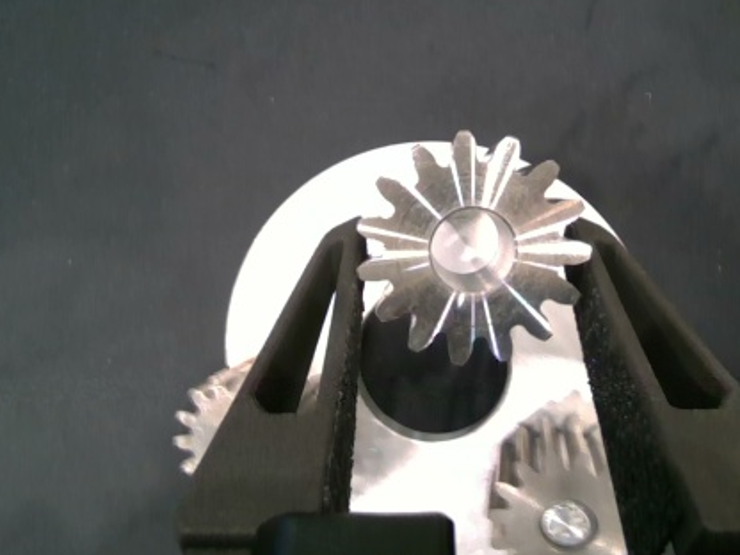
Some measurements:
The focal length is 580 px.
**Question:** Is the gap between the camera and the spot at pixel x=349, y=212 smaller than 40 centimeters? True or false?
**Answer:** True

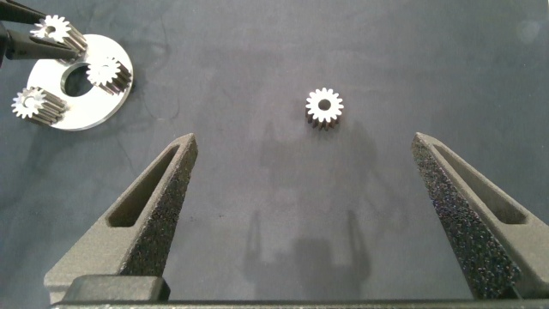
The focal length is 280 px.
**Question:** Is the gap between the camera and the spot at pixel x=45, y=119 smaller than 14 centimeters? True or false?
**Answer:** False

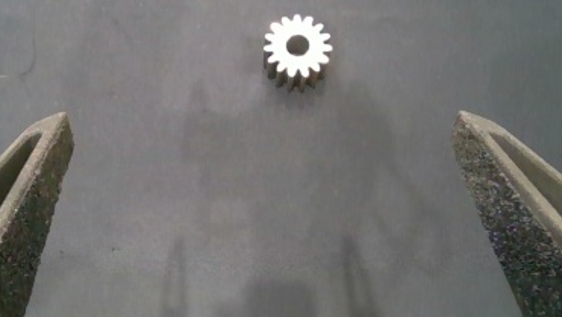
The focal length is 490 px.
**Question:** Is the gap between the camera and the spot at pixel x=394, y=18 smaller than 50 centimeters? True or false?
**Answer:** True

